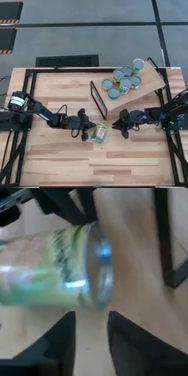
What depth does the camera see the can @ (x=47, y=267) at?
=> about 13.5 cm
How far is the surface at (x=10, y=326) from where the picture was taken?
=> about 20.4 cm
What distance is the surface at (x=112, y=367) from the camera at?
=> about 15.0 cm
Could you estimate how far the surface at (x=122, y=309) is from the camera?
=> about 17.3 cm
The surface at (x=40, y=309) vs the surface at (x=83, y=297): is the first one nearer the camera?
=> no
